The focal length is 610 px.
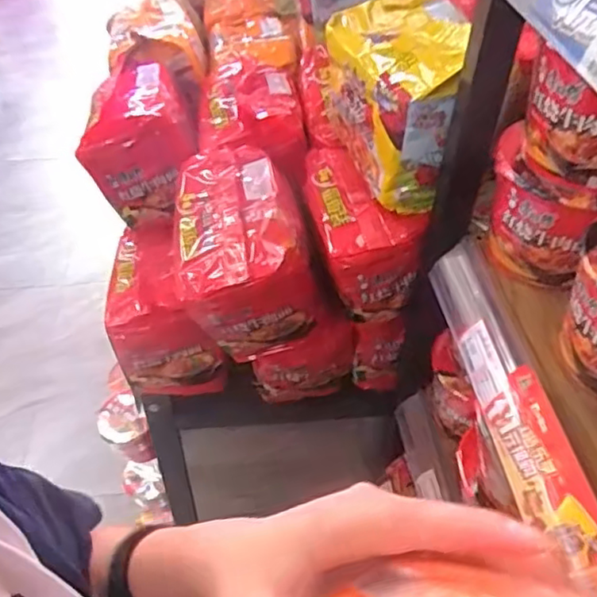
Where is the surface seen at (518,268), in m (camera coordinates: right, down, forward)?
(0.202, -0.027, 0.565)

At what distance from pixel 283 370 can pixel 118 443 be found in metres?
0.420

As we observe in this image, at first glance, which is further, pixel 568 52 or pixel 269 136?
pixel 269 136

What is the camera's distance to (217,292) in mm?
608

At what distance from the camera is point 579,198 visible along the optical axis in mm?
482

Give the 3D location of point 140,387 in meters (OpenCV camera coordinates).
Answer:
(-0.201, 0.113, 0.764)

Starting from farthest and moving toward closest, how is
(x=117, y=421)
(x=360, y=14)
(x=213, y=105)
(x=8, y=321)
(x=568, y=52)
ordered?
1. (x=8, y=321)
2. (x=117, y=421)
3. (x=213, y=105)
4. (x=360, y=14)
5. (x=568, y=52)

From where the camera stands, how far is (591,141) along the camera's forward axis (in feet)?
1.476

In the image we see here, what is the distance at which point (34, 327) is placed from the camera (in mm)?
1954

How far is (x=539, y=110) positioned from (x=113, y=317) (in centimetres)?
48.6

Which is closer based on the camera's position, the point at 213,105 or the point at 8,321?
the point at 213,105

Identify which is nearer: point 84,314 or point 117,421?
point 117,421

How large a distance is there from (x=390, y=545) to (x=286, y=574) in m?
0.042

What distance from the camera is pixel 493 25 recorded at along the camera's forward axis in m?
0.463

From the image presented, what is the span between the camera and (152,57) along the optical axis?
2.786 ft

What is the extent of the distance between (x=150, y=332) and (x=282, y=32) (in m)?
0.585

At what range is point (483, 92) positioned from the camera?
0.512 meters

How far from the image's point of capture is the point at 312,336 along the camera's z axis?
69.5 centimetres

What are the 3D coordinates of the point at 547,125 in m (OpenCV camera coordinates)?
(0.190, -0.132, 0.470)

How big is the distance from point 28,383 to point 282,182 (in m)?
1.394

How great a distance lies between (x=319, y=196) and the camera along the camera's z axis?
2.299 feet

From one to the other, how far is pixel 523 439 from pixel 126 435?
732mm

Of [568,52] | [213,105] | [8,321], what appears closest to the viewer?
[568,52]
